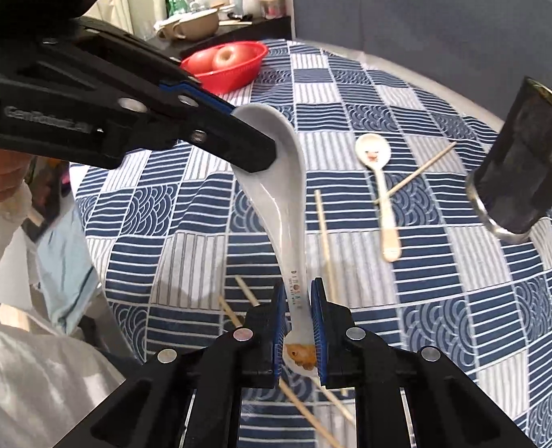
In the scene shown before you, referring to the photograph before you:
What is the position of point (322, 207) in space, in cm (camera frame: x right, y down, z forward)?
(4.6, -1.7, 24.1)

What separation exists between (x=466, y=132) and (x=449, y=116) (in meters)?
0.04

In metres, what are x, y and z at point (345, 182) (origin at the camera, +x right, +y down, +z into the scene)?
(0.073, -0.045, 0.253)

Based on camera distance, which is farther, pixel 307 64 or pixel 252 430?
pixel 307 64

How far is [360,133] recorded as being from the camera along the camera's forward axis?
296 mm

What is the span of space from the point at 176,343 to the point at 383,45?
0.64 m

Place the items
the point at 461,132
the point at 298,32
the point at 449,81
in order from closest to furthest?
the point at 461,132 → the point at 449,81 → the point at 298,32

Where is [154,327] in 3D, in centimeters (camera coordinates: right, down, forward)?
(-11.0, 9.2, 18.9)

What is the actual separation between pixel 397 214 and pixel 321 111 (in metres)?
0.19

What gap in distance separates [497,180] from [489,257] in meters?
0.08

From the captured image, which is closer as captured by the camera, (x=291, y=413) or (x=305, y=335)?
(x=305, y=335)

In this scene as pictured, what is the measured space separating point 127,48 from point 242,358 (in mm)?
137

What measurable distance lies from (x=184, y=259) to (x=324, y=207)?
144 millimetres

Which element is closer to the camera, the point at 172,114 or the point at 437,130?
the point at 172,114

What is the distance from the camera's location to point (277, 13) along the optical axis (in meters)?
0.51

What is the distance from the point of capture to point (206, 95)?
0.10 meters

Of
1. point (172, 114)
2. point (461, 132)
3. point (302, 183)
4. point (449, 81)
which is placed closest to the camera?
point (172, 114)

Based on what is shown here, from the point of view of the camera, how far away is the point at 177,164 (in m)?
0.30

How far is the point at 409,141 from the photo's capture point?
0.28 meters

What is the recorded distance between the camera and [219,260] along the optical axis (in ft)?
0.72

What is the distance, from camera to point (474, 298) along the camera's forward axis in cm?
16.8

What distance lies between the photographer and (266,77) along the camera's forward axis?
0.41 m

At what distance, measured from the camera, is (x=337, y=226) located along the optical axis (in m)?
0.23
